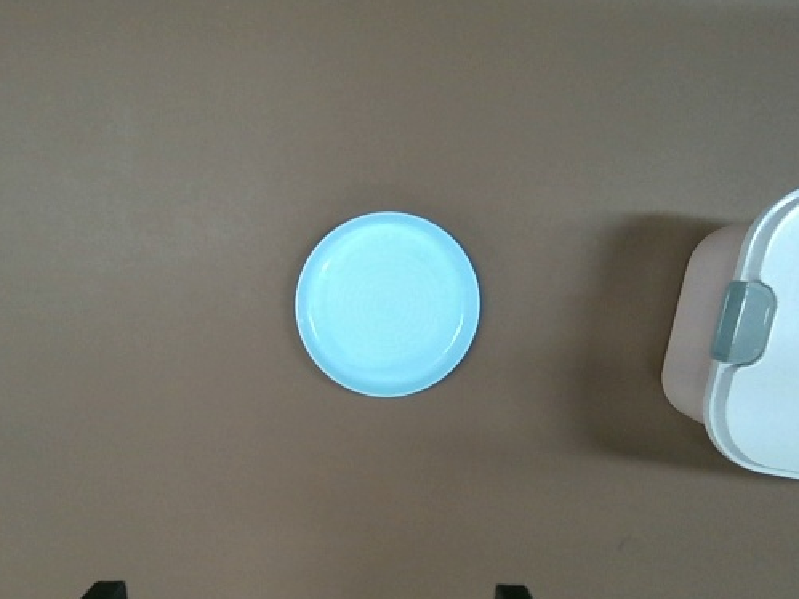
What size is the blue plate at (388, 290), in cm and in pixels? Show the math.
Real size ~ 18.4 cm
Edge pixels: (388, 213), (388, 396)
Size in the image = 396 - 213 = 183 px
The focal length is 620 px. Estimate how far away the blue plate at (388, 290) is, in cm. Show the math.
Depth = focal length * real size / size in the image = 620 * 18.4 / 183 = 62.3 cm
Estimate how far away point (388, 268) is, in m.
0.631
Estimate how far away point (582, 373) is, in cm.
65.6
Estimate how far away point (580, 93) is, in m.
0.609
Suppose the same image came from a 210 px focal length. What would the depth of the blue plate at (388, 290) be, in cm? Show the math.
Depth = focal length * real size / size in the image = 210 * 18.4 / 183 = 21.1 cm
